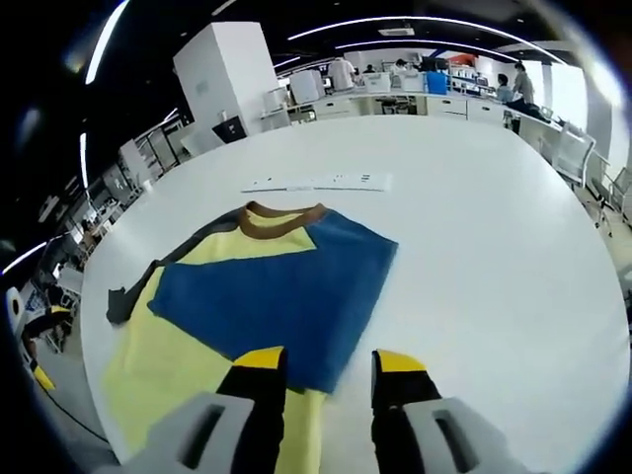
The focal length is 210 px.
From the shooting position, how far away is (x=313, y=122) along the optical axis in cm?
77.0

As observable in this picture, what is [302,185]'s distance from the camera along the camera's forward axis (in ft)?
1.155

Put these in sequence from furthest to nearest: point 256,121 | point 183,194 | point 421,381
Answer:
point 256,121 > point 183,194 > point 421,381

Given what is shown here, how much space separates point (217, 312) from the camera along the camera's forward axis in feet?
0.627

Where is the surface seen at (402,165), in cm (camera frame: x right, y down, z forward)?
(13.6, -15.9, 33.2)

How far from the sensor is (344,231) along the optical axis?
0.234 metres

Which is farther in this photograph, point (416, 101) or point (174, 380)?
point (416, 101)

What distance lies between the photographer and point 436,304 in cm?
15.5

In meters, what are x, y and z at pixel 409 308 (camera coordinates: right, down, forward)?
(0.069, 0.045, 0.160)

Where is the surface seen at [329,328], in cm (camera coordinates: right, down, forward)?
(0.3, 5.8, 15.7)

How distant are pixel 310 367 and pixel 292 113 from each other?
11.938 feet

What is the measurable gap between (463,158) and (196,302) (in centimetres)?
50.7

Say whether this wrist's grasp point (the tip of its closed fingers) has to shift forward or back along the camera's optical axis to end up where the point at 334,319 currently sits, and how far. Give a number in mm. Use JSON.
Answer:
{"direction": "forward", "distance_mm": 33}

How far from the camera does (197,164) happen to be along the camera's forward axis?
900mm

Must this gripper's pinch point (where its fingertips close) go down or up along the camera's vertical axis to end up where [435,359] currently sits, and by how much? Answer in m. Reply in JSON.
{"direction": "down", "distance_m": 0.023}

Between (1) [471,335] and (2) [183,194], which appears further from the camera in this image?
(2) [183,194]

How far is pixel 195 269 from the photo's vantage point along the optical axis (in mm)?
250

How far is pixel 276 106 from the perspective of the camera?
193.9 centimetres

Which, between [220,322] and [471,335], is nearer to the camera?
[471,335]

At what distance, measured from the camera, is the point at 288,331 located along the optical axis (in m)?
0.162

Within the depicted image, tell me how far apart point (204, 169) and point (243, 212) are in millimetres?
645

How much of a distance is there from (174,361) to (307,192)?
0.309 metres

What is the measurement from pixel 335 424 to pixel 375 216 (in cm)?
22.2

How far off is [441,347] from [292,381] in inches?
4.52

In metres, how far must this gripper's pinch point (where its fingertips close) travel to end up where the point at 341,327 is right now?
0.027

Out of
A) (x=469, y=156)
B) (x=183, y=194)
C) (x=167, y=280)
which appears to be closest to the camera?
(x=167, y=280)

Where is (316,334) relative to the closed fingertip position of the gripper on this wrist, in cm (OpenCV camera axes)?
(-1.9, 0.8, 2.8)
